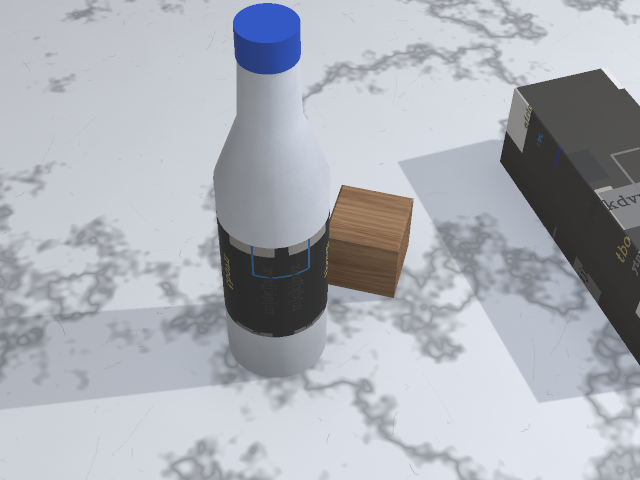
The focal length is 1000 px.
In camera coordinates, the cube @ (368, 240) has a depth of 60.2 cm.
Between the bottle @ (272, 204) and the cube @ (368, 240), the distance is 12.9 cm.
Pixel (220, 246) and pixel (631, 81) sit about 40.8 cm from each other.
